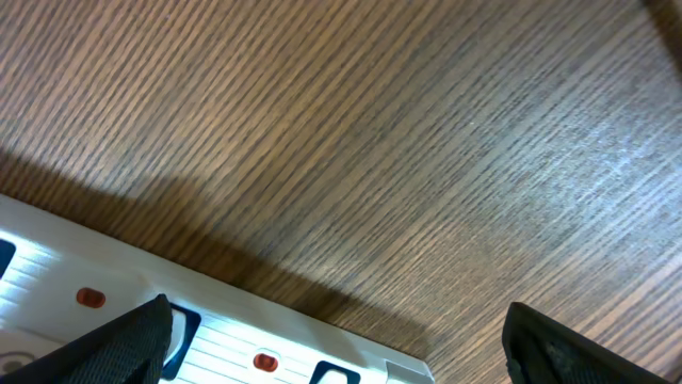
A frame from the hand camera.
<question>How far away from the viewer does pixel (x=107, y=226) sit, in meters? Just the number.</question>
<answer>0.11</answer>
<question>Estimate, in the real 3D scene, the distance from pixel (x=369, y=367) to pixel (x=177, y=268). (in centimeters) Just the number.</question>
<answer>7</answer>
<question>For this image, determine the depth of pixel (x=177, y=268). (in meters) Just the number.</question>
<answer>0.12</answer>
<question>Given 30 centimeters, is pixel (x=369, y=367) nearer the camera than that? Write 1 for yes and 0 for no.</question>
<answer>1</answer>
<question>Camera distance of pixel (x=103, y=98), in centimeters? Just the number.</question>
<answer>10</answer>
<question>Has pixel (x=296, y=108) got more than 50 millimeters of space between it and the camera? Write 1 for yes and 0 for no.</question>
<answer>1</answer>
